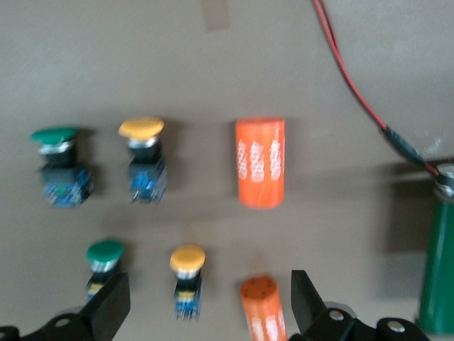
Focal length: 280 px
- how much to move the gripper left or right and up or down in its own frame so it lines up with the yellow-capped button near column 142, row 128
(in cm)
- 7.0 cm to the left, 9.6 cm up
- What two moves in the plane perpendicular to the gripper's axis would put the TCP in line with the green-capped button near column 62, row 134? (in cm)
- 15.3 cm to the left, 9.1 cm up
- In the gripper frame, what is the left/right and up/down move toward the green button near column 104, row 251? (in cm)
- 13.2 cm to the left, 3.9 cm down
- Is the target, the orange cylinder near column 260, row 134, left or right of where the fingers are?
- right
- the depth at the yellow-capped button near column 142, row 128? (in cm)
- 25.4 cm
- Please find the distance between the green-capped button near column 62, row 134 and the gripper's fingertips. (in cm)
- 21.0 cm
